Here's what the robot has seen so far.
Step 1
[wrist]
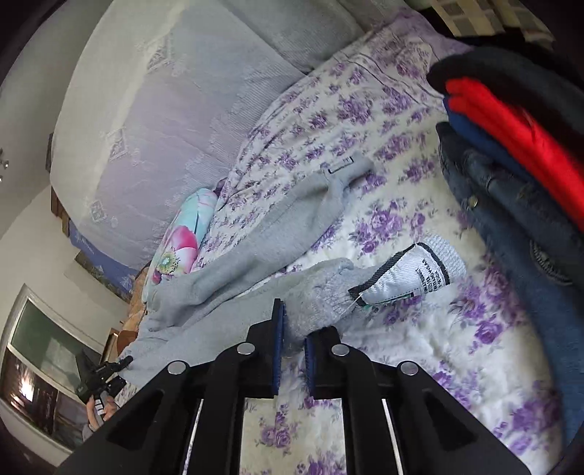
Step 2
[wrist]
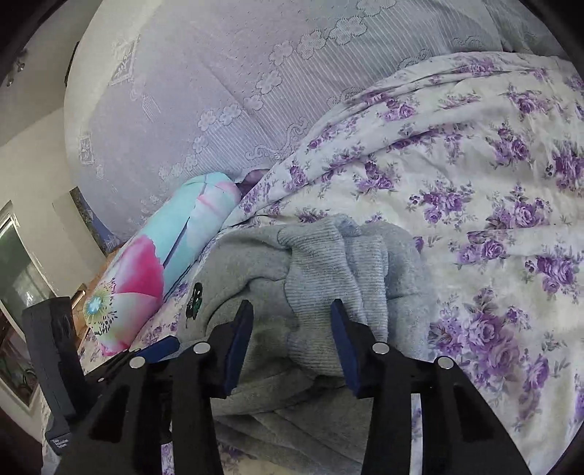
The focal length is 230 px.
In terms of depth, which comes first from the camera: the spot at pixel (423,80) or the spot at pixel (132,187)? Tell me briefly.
The spot at pixel (423,80), by the look of it.
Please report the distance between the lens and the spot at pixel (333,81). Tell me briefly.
The spot at pixel (333,81) sits about 251 mm away.
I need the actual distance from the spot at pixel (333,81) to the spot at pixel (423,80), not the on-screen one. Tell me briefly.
Straight line: 129 mm.
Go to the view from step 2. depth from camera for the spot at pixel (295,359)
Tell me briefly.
That's 99 mm.
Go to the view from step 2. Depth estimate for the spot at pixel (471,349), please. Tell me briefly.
The spot at pixel (471,349) sits about 97 mm away.
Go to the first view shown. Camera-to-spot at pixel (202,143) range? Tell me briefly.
732 mm, roughly.
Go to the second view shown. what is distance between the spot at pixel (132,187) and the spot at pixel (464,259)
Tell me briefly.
About 857 mm apart.
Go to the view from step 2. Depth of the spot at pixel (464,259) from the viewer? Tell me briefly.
Maybe 139 mm.
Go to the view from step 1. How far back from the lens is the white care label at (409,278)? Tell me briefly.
Close to 100 mm.
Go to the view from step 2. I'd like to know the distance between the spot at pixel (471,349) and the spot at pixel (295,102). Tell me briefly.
roughly 380 mm
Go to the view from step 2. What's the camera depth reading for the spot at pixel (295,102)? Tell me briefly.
The depth is 308 mm.
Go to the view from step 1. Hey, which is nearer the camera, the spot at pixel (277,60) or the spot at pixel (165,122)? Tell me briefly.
The spot at pixel (277,60), it seems.
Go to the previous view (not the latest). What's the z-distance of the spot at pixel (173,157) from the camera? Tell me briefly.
Maybe 763 mm.
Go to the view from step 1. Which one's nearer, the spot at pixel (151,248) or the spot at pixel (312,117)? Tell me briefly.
It's the spot at pixel (312,117).
